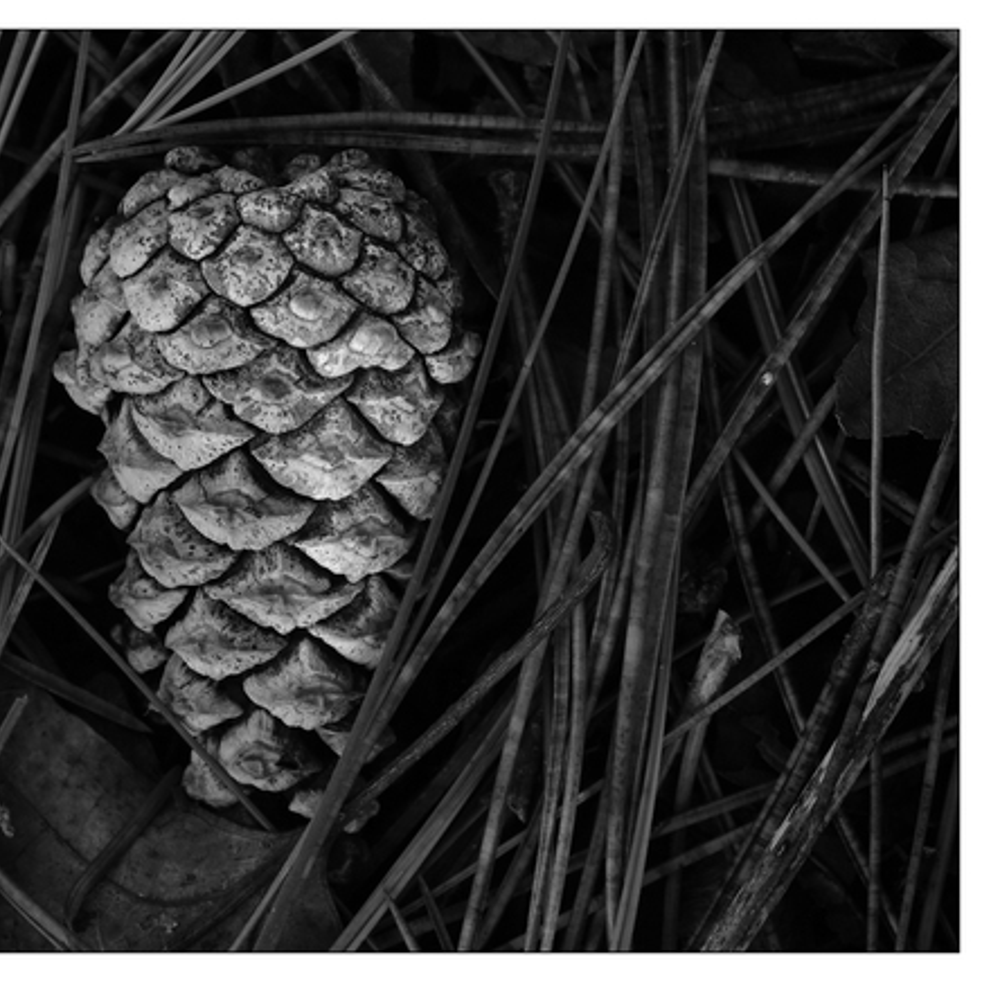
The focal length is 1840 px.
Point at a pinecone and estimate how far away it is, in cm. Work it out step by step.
Position in the image: (266, 438)
Edges: (262, 158), (262, 789)
Size in pixels = 789 − 158 = 631 px
Actual size ≈ 8.8 cm
Depth = focal length × actual size ÷ size in pixels = 1840 × 8.8 ÷ 631 = 25.7 cm
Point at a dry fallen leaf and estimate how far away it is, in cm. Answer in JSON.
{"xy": [149, 875], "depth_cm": 27.5}
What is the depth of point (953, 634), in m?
0.27
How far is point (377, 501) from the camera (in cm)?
26.0
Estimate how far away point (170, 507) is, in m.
0.26
